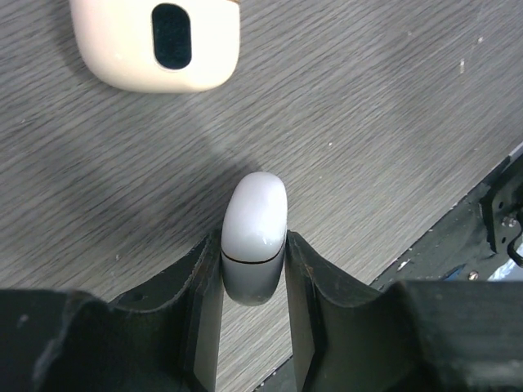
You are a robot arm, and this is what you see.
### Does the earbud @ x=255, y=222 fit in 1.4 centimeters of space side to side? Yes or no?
No

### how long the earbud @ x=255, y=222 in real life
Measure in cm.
Looks like 5.3 centimeters.

